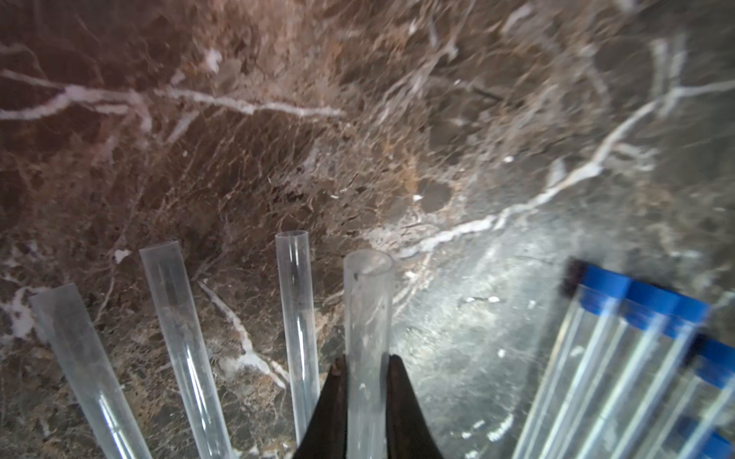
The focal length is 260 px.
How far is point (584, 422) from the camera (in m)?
0.144
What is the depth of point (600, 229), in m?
0.129
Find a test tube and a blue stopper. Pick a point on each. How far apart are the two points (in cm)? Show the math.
Test tube: pixel (167, 276), depth ≈ 12.9 cm
Blue stopper: pixel (649, 301), depth ≈ 12.2 cm
Difference in the image plane ≈ 23.4 cm
Depth difference = 12.9 - 12.2 = 0.7 cm
Total distance = √(difference in the image plane² + depth difference²) = √(23.4² + 0.7²) = 23.4 cm
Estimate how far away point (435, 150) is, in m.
0.123
